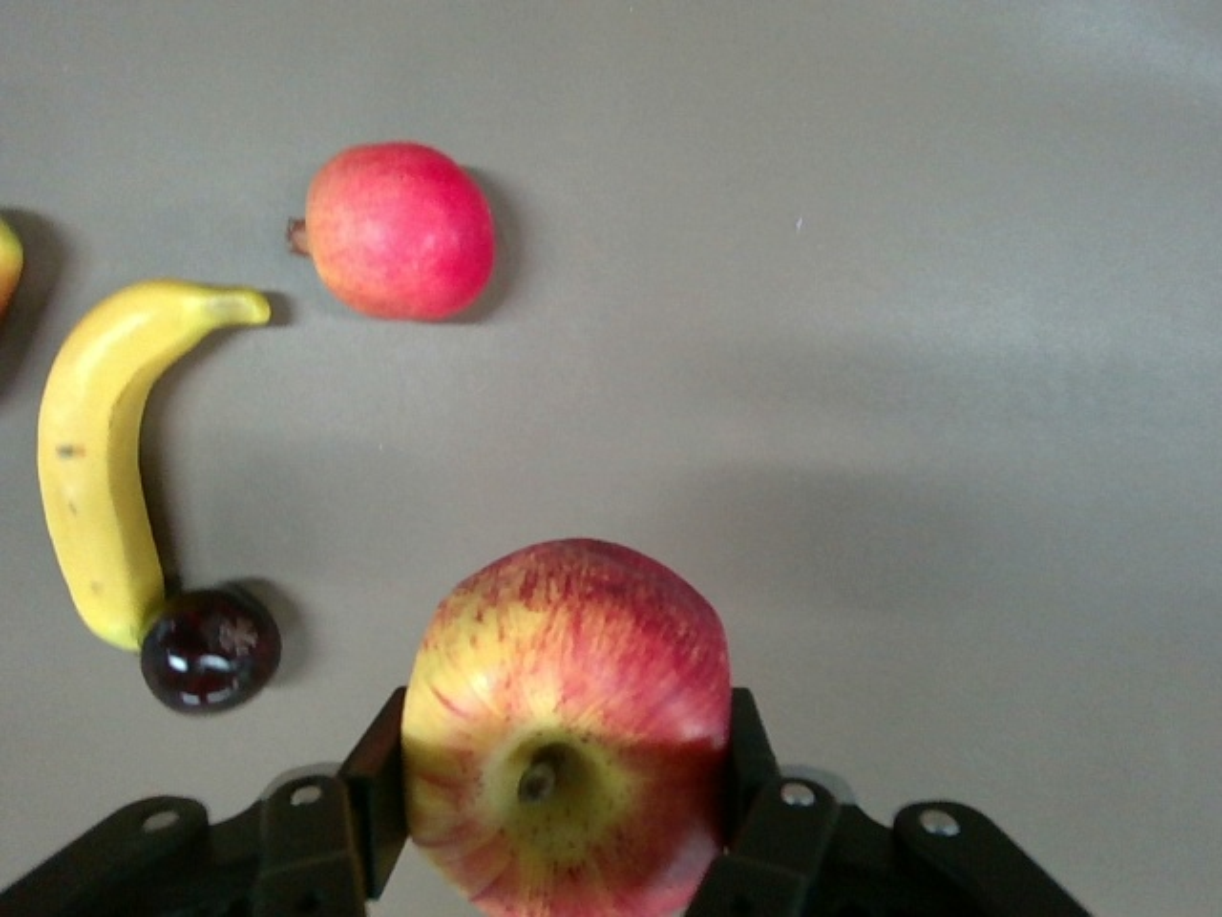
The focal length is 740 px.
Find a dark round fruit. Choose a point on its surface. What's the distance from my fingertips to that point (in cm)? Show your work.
Where the fingertips would meet: at (570, 746), depth ≈ 16.4 cm
Dark round fruit: at (210, 654), depth ≈ 34.1 cm
Ahead = object depth - fingertip depth = 34.1 - 16.4 = 17.7 cm
Right of the fingertips ≈ -17.8 cm
Down from the fingertips ≈ 2.5 cm
Straight-line distance = √(ahead² + right² + down²) = √(17.7² + (-17.8)² + 2.5²) = 25.2 cm
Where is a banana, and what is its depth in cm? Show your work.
Position in the image: (128, 339)
Edges: (69, 585), (183, 281)
Size in the image = √((183 - 69)² + (585 - 281)²) = 325 px
True size ≈ 15.6 cm
Distance from the camera = focal length × true size / size in the image = 740 × 15.6 / 325 = 35.5 cm
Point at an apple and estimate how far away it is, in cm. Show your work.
Position in the image: (566, 705)
Edges: (401, 727), (728, 727)
Size in the image = 728 - 401 = 327 px
True size ≈ 6.1 cm
Distance from the camera = focal length × true size / size in the image = 740 × 6.1 / 327 = 13.8 cm
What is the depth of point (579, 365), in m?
0.365
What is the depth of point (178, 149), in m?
0.350
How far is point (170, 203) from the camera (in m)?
0.355
